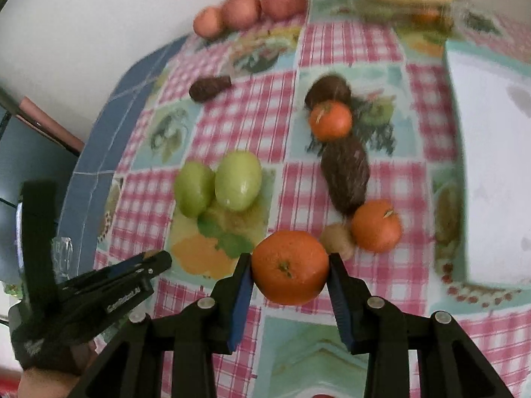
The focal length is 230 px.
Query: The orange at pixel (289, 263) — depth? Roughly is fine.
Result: 4in
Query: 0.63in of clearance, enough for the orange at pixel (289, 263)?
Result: no
